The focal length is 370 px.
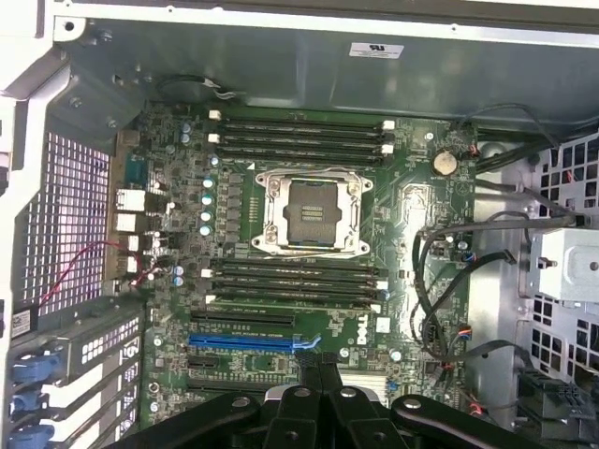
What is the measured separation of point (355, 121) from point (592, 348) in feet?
0.834

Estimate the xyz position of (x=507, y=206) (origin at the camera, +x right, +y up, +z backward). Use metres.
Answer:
(0.194, 0.021, -0.340)

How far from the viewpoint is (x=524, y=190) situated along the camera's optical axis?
13.37 inches

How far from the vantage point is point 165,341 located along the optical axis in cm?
32.8

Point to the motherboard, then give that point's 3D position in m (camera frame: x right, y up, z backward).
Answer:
(309, 282), at (0.009, -0.047, -0.325)

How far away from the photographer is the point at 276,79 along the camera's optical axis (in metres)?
0.274

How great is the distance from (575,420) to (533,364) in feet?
0.256

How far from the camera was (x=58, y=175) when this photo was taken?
0.230 meters

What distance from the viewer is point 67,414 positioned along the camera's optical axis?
0.222 m

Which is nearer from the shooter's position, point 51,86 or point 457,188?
point 51,86

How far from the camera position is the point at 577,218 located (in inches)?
10.88

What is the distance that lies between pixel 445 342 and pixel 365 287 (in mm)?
87

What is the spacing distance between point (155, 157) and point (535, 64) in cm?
29.1

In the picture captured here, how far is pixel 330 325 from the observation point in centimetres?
32.6

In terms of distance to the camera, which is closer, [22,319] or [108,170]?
[22,319]

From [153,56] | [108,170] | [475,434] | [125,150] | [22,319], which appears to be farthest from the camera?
[125,150]

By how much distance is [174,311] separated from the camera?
12.89 inches

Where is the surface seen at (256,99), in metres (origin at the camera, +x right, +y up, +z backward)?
(-0.036, 0.111, -0.316)
